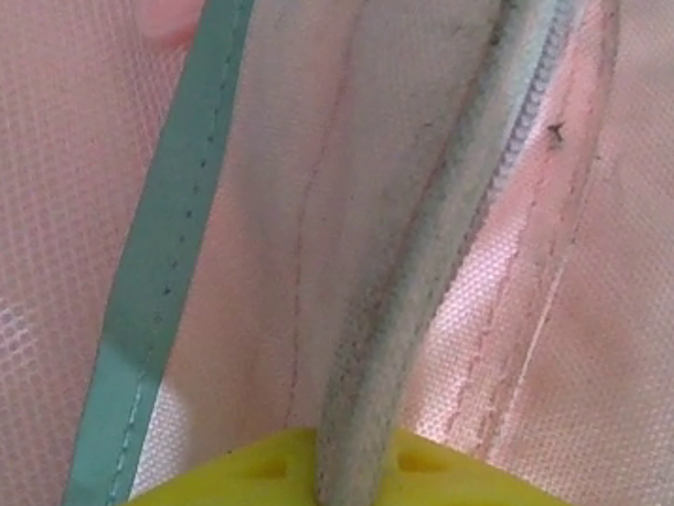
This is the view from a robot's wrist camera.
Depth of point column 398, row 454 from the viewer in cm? 8.4
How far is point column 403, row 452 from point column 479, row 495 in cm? 1.2
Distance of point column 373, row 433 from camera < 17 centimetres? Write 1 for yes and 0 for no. 1
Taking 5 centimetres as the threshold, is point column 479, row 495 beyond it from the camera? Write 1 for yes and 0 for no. 1
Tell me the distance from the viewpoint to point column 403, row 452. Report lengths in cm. 8.4
